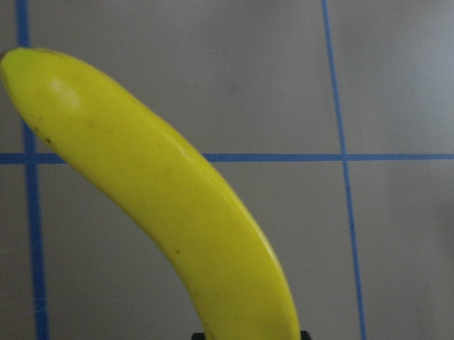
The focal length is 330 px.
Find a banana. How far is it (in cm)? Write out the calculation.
Location: (89, 120)
Edge pixels: (129, 215), (201, 155)
Apparent size = √((201 - 129)² + (215 - 155)²) = 94 px
Physical size ≈ 3.5 cm
Depth = focal length · physical size / apparent size = 330 · 3.5 / 94 = 12.3 cm
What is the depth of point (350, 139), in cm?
50.2
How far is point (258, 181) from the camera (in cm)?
41.6
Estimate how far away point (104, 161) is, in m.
0.115
